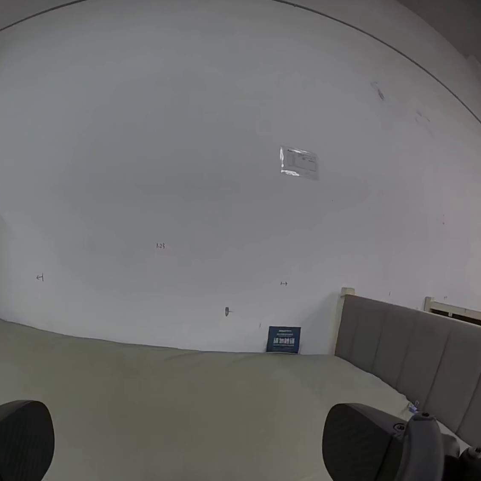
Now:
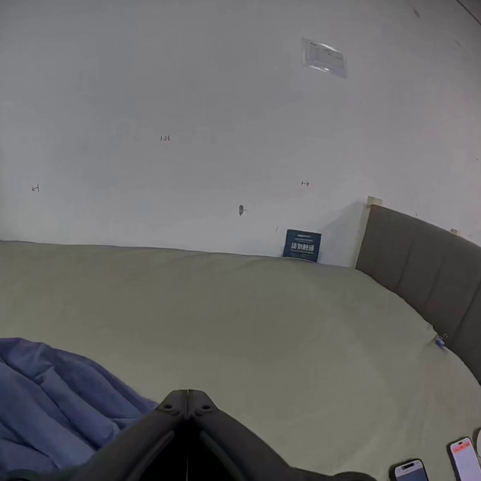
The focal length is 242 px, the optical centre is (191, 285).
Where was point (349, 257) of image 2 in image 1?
[328, 345]
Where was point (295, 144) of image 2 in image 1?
[274, 249]
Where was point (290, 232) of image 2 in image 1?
[271, 328]
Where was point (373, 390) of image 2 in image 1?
hidden
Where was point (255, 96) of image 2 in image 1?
[239, 207]
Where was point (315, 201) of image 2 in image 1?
[293, 298]
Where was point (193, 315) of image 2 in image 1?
[185, 410]
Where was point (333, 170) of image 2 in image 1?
[308, 268]
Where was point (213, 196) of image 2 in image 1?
[201, 299]
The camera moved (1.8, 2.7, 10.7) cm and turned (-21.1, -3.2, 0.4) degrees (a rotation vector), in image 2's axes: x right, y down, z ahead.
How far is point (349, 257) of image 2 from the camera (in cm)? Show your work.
Match in image 1: (328, 345)
Lens distortion: too large to triangulate
Depth ≈ 104.3 cm
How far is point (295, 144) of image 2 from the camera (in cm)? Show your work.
Match in image 1: (274, 249)
Lens distortion: too large to triangulate
Depth ≈ 84.2 cm
